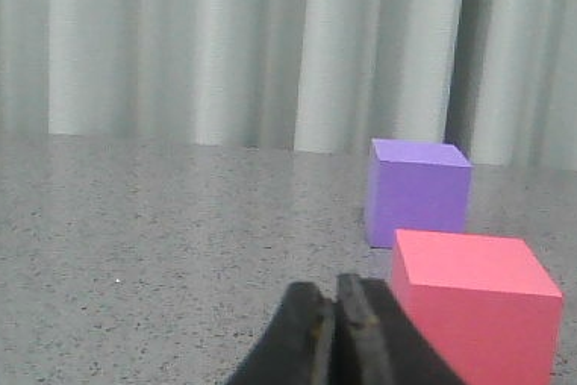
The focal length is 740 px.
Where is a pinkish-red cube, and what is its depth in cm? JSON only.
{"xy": [479, 322], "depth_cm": 29.1}
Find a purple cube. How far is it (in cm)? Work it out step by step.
Pixel: (418, 193)
Opposite edges: (366, 192), (469, 200)
Size in the image = √((469 - 366)² + (200 - 192)²) = 103 px
Physical size ≈ 6.7 cm
Distance from the camera = focal length · physical size / size in the image = 740 · 6.7 / 103 = 48.1 cm
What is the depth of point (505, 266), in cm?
31.2
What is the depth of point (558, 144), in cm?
77.1
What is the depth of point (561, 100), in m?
0.760
